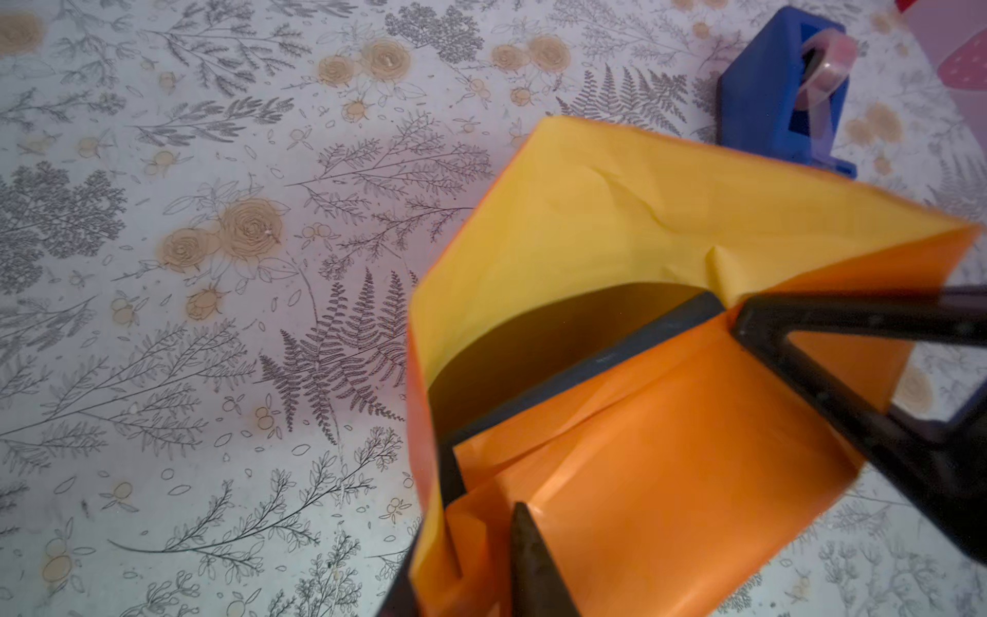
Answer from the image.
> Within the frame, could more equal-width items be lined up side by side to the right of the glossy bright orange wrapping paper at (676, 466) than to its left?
no
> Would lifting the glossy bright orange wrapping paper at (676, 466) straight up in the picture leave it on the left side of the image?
no
